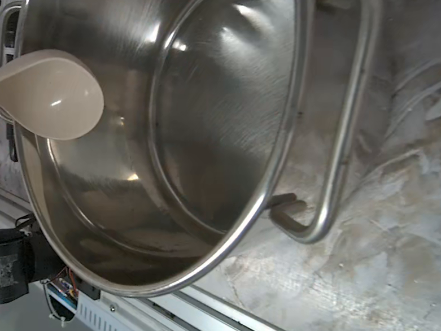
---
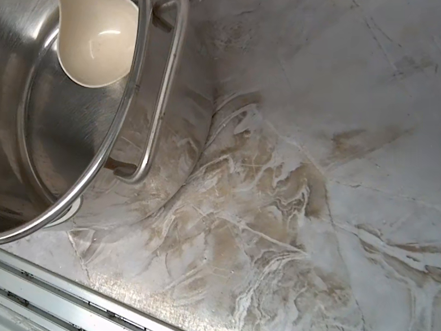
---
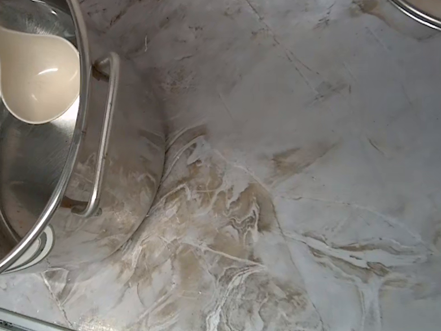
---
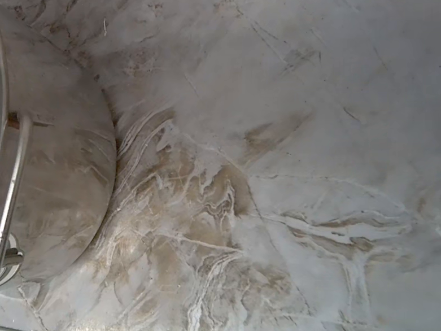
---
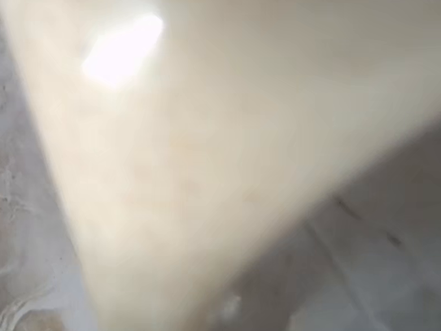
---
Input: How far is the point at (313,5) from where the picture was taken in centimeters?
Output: 7.2
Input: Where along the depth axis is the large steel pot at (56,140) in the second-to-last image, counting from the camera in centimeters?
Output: 25.5
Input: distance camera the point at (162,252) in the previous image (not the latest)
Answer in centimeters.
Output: 34.8
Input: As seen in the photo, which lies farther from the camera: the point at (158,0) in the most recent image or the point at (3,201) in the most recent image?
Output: point at (3,201) in the most recent image
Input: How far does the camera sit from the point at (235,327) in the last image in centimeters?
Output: 8.9
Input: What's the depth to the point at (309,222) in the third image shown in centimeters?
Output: 35.6
